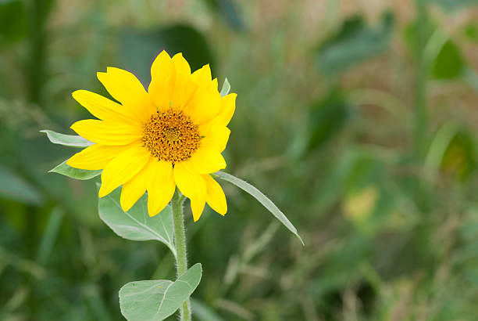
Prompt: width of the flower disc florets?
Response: 3.8 centimeters

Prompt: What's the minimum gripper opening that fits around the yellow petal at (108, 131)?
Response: 1.5 centimeters

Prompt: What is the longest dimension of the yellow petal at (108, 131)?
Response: 4.6 centimeters

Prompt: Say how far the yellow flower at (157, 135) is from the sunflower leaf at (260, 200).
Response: 8.6 centimeters

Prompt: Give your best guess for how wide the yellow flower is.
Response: 10.7 centimeters

